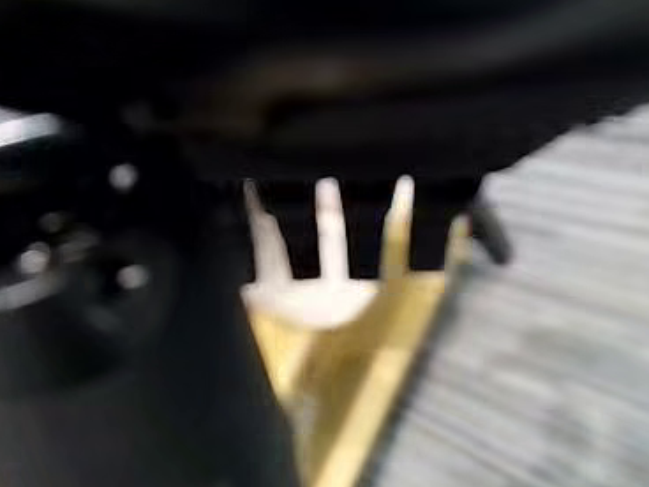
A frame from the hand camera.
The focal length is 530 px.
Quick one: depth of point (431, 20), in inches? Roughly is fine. 2 inches
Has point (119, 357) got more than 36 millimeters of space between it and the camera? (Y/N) Y
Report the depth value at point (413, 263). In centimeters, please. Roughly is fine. 14 centimeters
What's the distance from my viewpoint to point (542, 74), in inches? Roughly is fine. 2 inches
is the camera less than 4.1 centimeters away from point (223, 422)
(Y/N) N
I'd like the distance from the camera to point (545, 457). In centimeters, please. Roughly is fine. 54 centimeters
